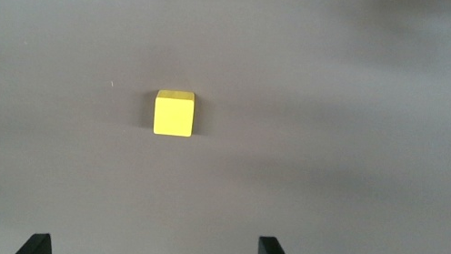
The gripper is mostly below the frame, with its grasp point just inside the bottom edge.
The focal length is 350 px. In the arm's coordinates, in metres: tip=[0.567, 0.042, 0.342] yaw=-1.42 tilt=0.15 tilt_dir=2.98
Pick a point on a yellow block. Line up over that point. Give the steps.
Yellow block: at (174, 106)
Going straight down, the gripper lands at: (180, 105)
Offset right in the image ≈ -0.008 m
Offset up in the image ≈ -0.002 m
Image right, in the arm's axes = (cos(yaw), sin(yaw)) = (cos(-1.42), sin(-1.42)) = (0.150, -0.989)
Image up, in the arm's axes = (-sin(yaw), cos(yaw)) = (0.989, 0.150)
Move = offset right × image right + offset up × image up = -0.008 × (0.150, -0.989) + (-0.002) × (0.989, 0.150) = (-0.003, 0.008) m
Target = tip + move = (0.567, 0.042) + (-0.003, 0.008) = (0.564, 0.050) m
Distance to move = √((-0.003)² + 0.008²) = 0.009 m
Lined up before moving (within 0.02 m)? 0.009 < 0.02, so yes
